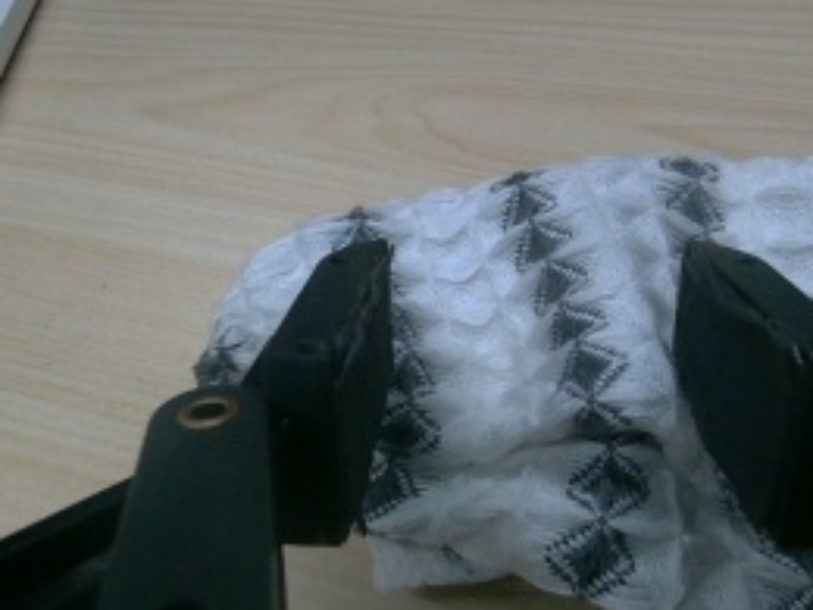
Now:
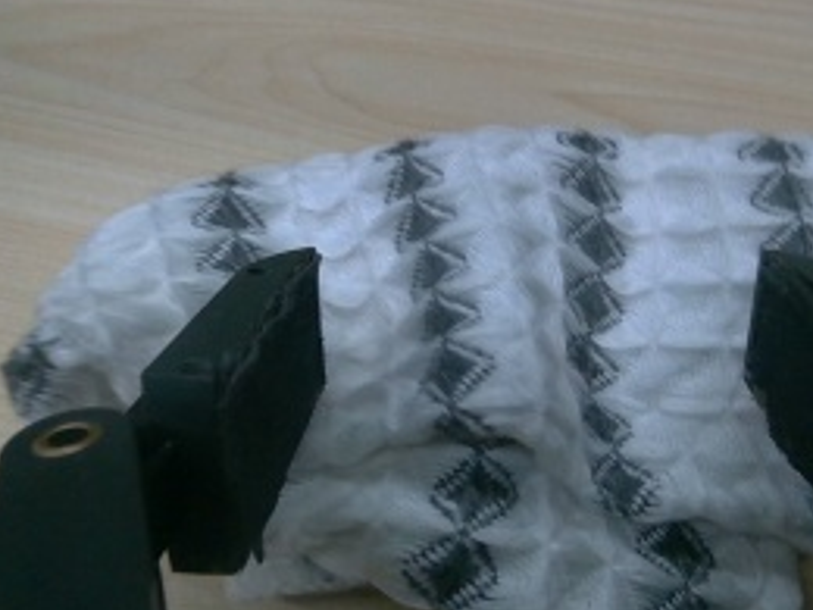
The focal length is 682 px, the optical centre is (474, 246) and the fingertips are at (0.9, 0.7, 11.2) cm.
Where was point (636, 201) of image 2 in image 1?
[739, 221]
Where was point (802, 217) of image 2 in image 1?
out of view
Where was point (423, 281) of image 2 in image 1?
[546, 297]
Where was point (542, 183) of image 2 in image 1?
[650, 204]
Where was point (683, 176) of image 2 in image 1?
[784, 195]
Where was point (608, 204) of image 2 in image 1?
[712, 224]
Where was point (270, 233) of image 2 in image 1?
[401, 259]
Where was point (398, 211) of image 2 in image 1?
[516, 235]
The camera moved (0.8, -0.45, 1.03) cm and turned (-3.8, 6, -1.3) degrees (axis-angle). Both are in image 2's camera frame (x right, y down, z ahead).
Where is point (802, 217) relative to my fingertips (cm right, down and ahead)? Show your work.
Match in image 1: out of view, so can't triangulate
Estimated depth ≈ 11.1 cm
Right of the camera = (x - centre x) × depth / focal length = (802 - 474) × 11.1 / 682 = 5.3 cm
Down from the camera = (y - centre y) × depth / focal length = (217 - 246) × 11.1 / 682 = -0.5 cm
From the fingertips = (right, down, depth) - fingertips = (5.3, -0.5, 11.1) - (0.9, 0.7, 11.2) = (4.4, -1.2, -0.1) cm
Is that point where the fingertips would close? maybe
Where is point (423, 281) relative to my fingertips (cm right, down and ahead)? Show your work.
Match in image 1: (546, 297)
Lens distortion: small
Without the rotation = (546, 297) rotated by (3.8, -6, 1.3) degrees = (474, 252)
Disparity in x = 474 - 423 = 51 px
Pixels from centre = 474 - 474 = 0 px
Depth = (focal length × move right - pixels from centre × move ahead) / disparity = (682 × 0.8 - 0 × 1.03) / 51 = (545.6 - 0) / 51 = 545.6 / 51 = 10.7 cm
Right of the camera = (x - centre x) × depth / focal length = (423 - 474) × 10.7 / 682 = -0.8 cm
Down from the camera = (y - centre y) × depth / focal length = (281 - 246) × 10.7 / 682 = 0.5 cm
From the fingertips = (right, down, depth) - fingertips = (-0.8, 0.5, 10.7) - (0.9, 0.7, 11.2) = (-1.7, -0.2, -0.5) cm
Is that point where the fingertips would close? yes
